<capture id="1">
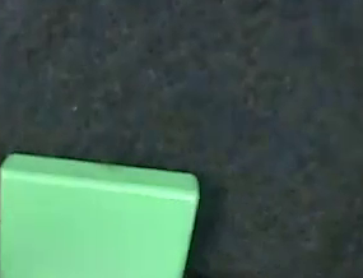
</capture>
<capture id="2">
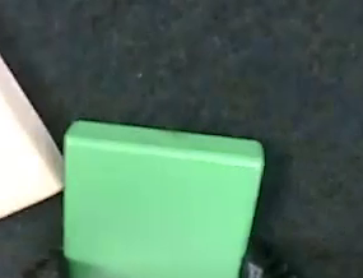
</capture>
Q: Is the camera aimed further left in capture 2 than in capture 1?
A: yes
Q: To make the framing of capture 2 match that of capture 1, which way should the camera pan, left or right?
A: right
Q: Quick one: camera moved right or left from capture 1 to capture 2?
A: left
